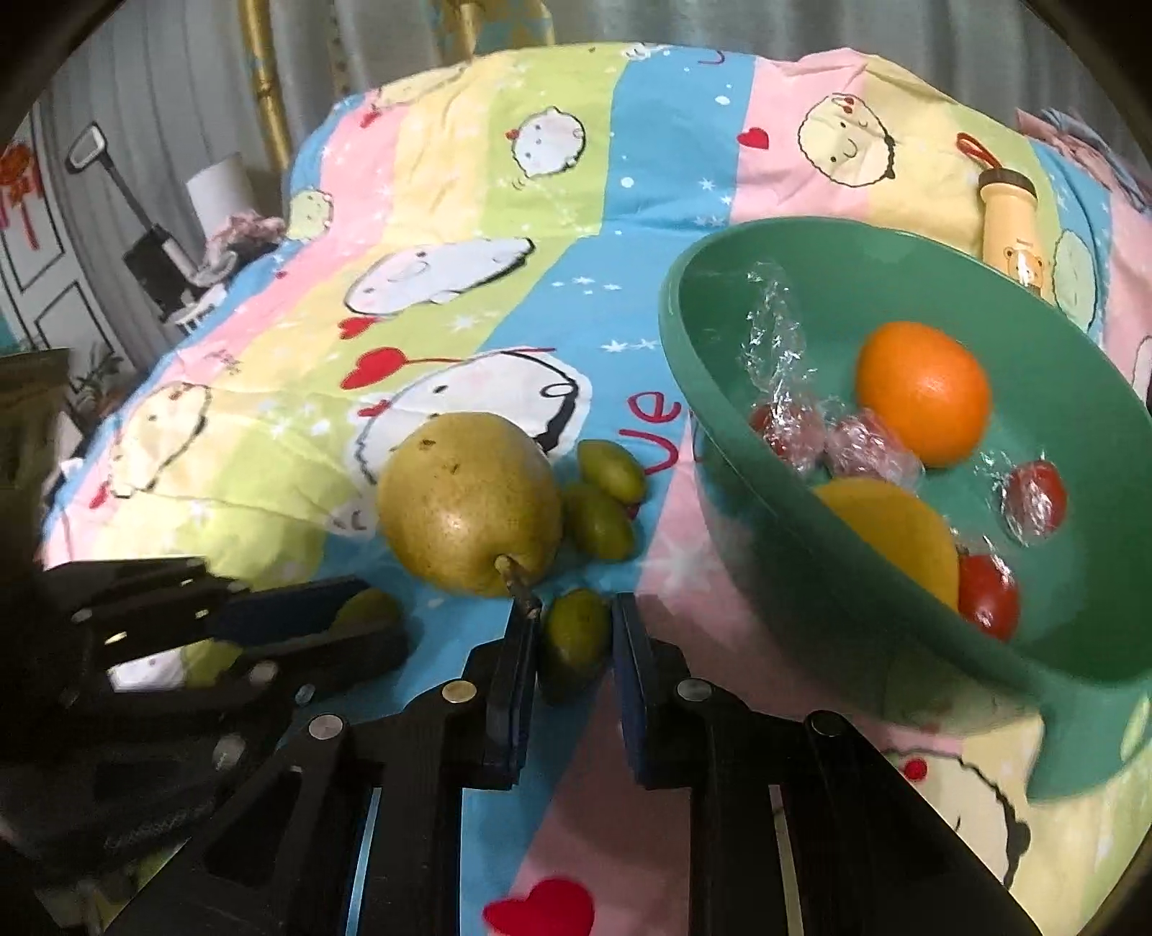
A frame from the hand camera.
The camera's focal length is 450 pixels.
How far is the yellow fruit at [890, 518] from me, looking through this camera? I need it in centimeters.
It's 8.5cm away.
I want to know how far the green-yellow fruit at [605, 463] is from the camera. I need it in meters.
About 0.154m from the camera.
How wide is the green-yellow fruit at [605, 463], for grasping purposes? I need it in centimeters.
It's about 1.7cm across.
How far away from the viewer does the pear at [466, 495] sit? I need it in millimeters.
About 105mm.
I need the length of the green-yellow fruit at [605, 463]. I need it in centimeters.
I'd say 2.9cm.
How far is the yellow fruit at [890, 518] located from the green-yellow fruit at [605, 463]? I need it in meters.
0.095m or so.
